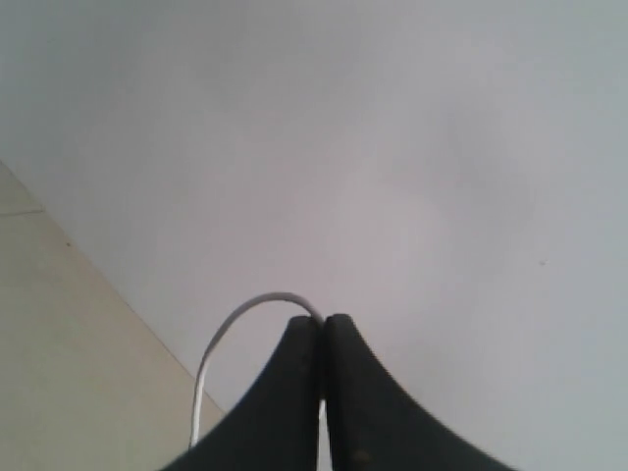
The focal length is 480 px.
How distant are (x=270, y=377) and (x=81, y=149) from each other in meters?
0.956

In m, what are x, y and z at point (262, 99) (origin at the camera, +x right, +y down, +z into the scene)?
(-0.071, -0.166, 0.687)

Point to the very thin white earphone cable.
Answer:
[250,305]

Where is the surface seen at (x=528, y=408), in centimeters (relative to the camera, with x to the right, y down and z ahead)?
(24.6, 22.0, 55.8)

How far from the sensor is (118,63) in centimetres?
83.5

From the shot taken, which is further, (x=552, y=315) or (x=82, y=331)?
(x=82, y=331)

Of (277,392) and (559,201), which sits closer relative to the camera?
(277,392)

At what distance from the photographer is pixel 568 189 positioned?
505 mm

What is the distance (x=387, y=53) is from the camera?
0.580m

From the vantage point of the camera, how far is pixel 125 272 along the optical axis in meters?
0.916

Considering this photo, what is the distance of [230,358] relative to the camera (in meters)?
0.789

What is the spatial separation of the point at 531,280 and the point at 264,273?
37.1cm

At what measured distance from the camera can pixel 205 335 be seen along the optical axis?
82.4 centimetres

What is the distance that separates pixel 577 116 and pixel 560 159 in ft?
0.147

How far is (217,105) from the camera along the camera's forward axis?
73.3 cm

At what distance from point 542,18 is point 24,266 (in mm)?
900

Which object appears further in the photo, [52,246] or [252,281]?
[52,246]

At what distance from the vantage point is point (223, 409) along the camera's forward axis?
0.823 meters
